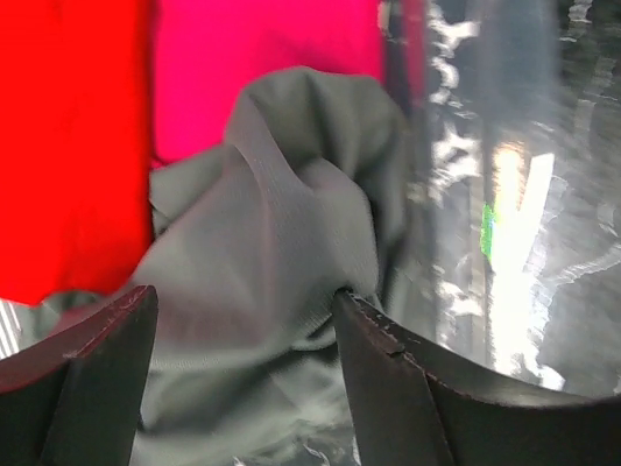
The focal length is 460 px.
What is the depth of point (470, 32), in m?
0.187
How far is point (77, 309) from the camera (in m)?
0.262
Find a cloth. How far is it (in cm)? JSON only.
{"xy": [238, 21], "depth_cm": 16.6}
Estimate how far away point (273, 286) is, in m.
0.158
